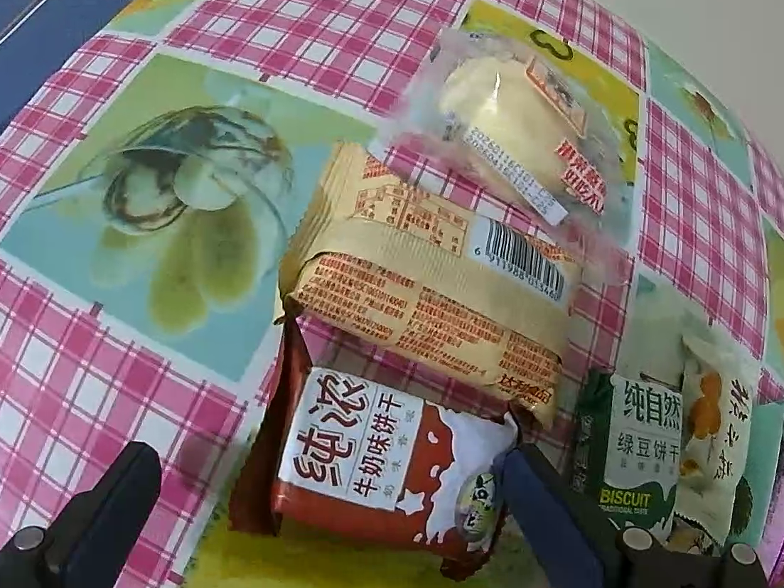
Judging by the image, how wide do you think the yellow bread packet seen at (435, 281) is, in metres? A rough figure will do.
0.05 m.
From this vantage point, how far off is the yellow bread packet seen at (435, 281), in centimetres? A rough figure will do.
11 cm.
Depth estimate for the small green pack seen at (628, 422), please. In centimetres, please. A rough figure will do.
12 cm.
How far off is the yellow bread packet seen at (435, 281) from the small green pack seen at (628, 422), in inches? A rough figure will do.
3 in.
